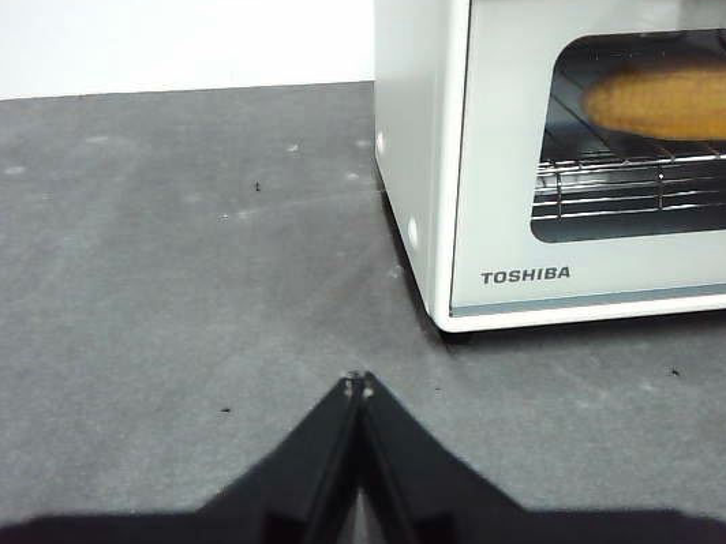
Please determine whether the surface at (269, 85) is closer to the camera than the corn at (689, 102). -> No.
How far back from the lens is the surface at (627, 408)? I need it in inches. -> 11.1
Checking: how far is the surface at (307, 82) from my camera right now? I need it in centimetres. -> 70.8
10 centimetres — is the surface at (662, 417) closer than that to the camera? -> No.
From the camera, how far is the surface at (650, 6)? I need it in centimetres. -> 21.7
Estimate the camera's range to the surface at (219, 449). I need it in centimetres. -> 26.6
